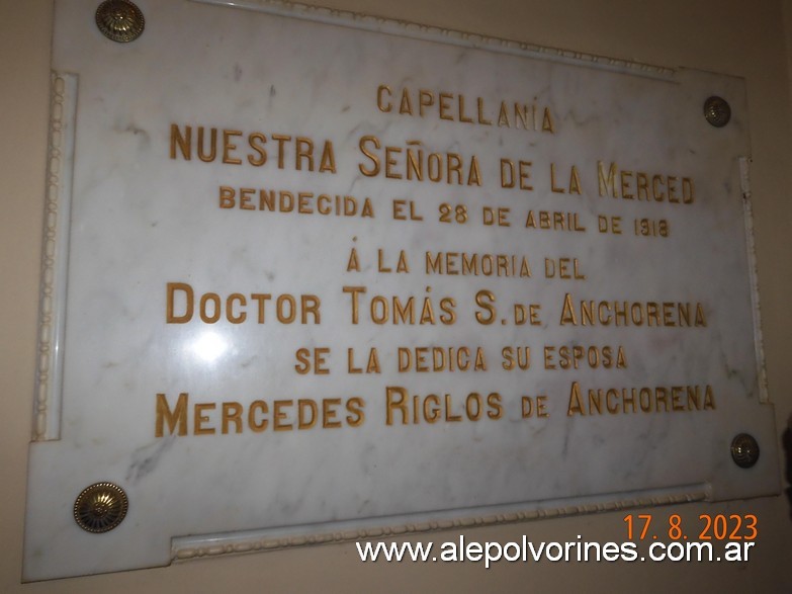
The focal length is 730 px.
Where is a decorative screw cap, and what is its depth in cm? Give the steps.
Location: (100, 507)
Edges: (75, 520), (125, 494)
Size in pixels = √((125 − 75)² + (520 − 494)²) = 56 px
Physical size ≈ 5.0 cm
Distance from the camera = focal length × physical size / size in pixels = 730 × 5.0 / 56 = 65.2 cm
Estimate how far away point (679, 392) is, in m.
0.834
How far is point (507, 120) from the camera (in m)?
0.815
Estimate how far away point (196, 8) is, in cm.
72.4
